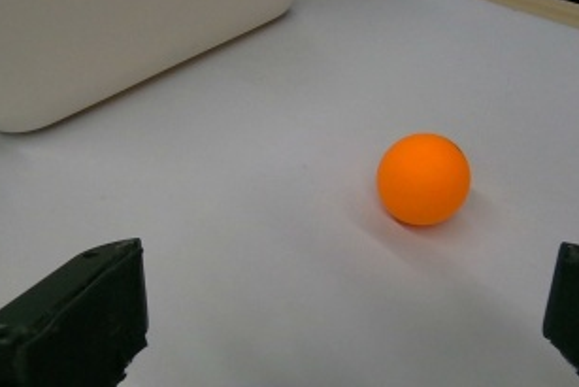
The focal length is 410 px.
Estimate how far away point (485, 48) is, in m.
0.29
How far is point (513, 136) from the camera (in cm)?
22.6
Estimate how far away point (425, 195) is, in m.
0.17
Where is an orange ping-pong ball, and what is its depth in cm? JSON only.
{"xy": [425, 167], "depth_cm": 16.8}
